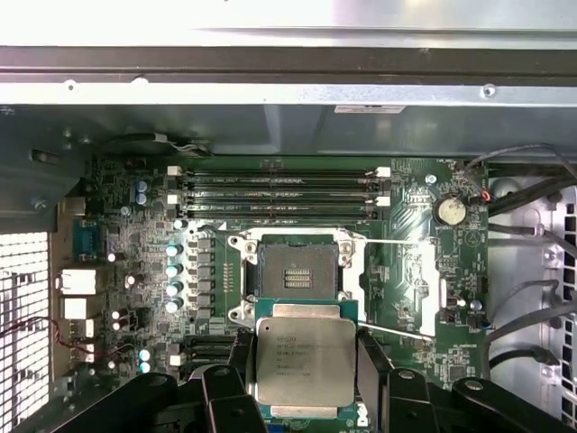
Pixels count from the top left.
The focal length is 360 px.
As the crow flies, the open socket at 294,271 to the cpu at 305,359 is 0.12 metres.
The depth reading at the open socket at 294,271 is 0.27 metres.
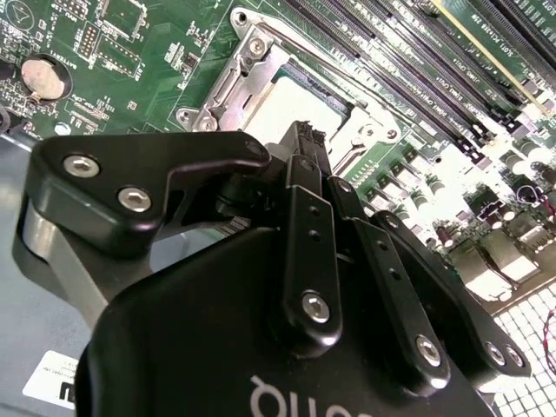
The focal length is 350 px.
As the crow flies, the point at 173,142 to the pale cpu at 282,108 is 0.09 metres.
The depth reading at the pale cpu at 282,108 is 0.17 metres.
